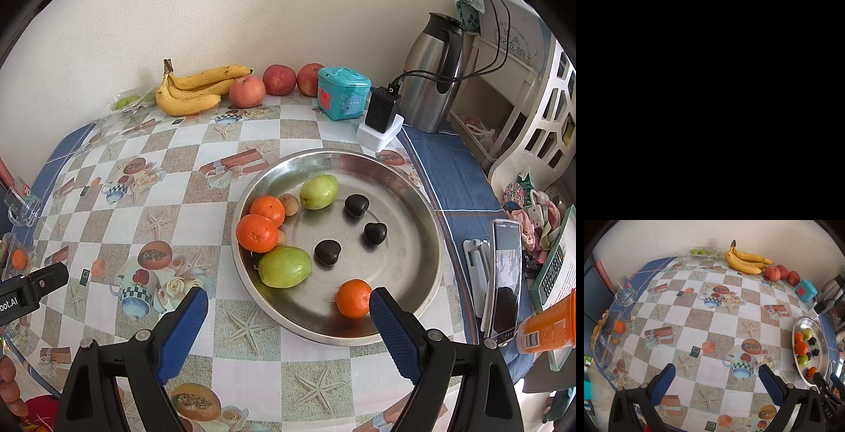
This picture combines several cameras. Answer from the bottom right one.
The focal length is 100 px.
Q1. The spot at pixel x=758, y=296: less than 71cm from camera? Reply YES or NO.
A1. YES

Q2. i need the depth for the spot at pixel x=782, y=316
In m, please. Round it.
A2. Looks like 0.27m.

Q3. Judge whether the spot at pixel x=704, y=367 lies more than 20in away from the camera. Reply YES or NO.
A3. NO

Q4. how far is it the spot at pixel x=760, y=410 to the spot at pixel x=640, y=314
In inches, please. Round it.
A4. Best guess: 17in.

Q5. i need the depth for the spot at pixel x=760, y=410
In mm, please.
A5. Estimated at 164mm.

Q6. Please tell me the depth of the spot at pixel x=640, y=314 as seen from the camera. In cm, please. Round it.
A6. Looks like 26cm.

